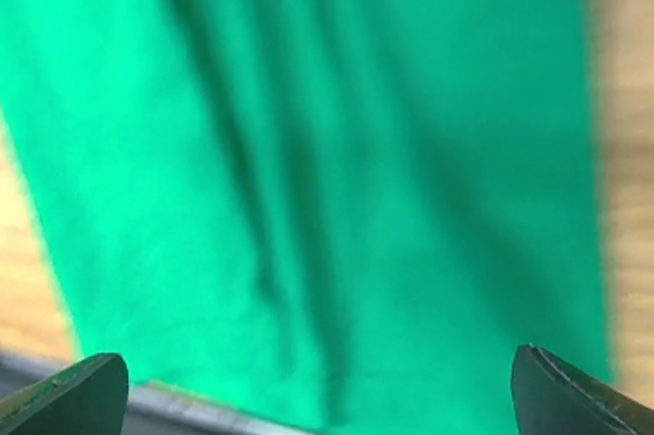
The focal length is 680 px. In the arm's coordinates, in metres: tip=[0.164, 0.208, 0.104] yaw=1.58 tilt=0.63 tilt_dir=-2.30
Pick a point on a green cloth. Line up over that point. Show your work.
Green cloth: pixel (293, 84)
Spot straight below the gripper: (446, 237)
Error right in the image ≈ -0.052 m
Error up in the image ≈ 0.043 m
Image right, in the arm's axes = (cos(yaw), sin(yaw)) = (cos(1.58), sin(1.58)) = (-0.009, 1.000)
Image up, in the arm's axes = (-sin(yaw), cos(yaw)) = (-1.000, -0.009)
Move = error right × image right + error up × image up = -0.052 × (-0.009, 1.000) + 0.043 × (-1.000, -0.009) = (-0.043, -0.052) m
Goal = tip + move = (0.164, 0.208) + (-0.043, -0.052) = (0.121, 0.156) m
Distance to move = √((-0.043)² + (-0.052)²) = 0.067 m
Lined up to begin with (within 0.02 m)? 0.067 ≥ 0.02, so no
